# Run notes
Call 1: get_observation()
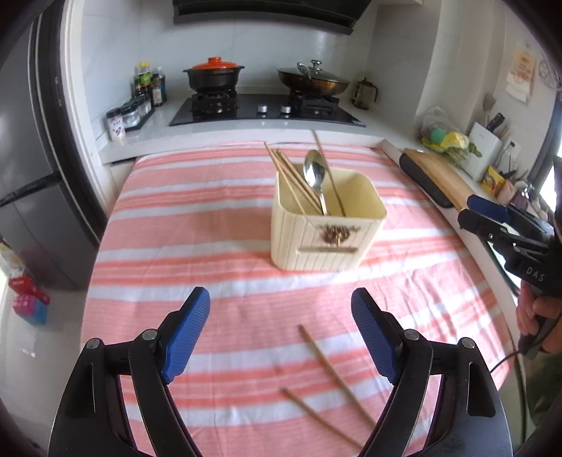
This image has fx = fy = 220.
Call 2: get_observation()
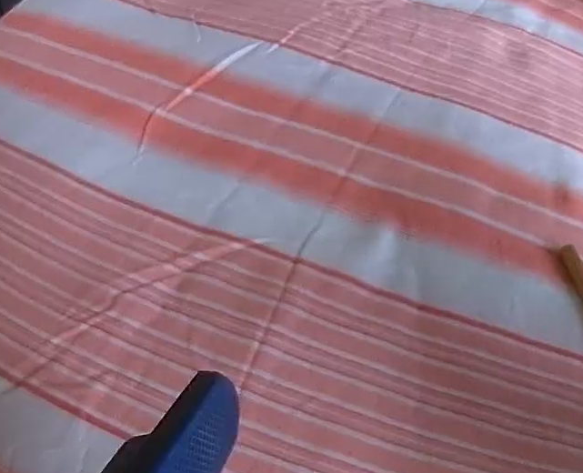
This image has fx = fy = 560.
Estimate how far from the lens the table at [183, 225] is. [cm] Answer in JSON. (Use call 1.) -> {"answer_cm": 39}
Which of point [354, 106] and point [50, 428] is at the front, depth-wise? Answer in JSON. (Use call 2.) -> {"answer": "point [50, 428]"}
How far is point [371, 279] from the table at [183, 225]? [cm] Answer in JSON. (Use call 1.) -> {"answer_cm": 37}
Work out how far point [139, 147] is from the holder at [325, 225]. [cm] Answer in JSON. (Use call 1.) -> {"answer_cm": 62}
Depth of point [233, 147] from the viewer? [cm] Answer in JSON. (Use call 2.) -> {"answer_cm": 23}
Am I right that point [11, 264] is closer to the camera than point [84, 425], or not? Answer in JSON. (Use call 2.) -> {"answer": false}
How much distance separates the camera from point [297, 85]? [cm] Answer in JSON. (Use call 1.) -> {"answer_cm": 73}
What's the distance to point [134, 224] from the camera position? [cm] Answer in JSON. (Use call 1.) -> {"answer_cm": 38}
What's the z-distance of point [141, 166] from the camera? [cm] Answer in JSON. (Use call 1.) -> {"answer_cm": 53}
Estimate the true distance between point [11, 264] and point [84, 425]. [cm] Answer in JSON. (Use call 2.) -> {"answer_cm": 7}
